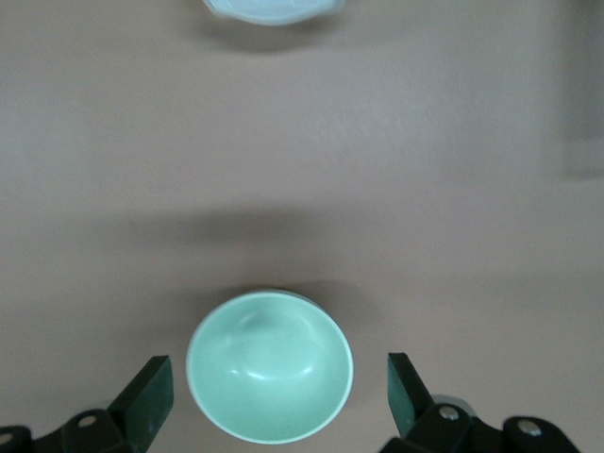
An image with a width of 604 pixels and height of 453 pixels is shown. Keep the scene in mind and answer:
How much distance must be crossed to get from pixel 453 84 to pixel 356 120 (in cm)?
8.6

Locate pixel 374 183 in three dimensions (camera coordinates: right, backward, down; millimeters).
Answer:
(61, -318, -39)

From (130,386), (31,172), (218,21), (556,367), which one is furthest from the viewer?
(556,367)

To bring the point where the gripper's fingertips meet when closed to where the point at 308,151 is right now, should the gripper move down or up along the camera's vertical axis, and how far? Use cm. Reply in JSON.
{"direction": "up", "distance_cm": 12.5}

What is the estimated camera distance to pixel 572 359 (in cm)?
34.2

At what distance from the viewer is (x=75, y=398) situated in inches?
13.94

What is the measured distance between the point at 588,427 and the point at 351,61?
0.41 metres

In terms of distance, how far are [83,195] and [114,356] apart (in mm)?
154

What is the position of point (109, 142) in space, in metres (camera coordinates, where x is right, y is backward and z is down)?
(-0.169, -0.315, -0.074)

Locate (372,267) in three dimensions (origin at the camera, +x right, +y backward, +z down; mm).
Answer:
(61, -330, 36)

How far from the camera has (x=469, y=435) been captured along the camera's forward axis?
0.317ft

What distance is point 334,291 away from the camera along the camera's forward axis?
33.4cm

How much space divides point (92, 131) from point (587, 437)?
54.3 centimetres

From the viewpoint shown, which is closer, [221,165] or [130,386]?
[130,386]

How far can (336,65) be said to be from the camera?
0.30 m

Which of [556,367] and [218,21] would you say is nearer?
[218,21]

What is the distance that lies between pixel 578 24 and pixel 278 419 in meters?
0.42

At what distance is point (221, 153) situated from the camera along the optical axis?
0.32 m

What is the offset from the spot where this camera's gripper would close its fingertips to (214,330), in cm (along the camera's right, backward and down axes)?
(-6.8, -15.6, 3.0)

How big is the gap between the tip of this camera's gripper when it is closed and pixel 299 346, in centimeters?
18.0

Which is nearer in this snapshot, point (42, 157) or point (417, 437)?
point (417, 437)

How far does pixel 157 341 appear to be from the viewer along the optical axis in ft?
1.13

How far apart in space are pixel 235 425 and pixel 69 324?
183 millimetres

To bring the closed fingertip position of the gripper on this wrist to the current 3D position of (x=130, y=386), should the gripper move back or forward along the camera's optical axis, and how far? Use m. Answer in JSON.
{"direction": "back", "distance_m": 0.041}

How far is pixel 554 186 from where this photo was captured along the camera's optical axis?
1.037 ft

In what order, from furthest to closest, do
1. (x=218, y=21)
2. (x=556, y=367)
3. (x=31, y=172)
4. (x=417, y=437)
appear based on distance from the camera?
(x=556, y=367) → (x=31, y=172) → (x=218, y=21) → (x=417, y=437)

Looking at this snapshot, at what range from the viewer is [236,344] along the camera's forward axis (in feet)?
1.09
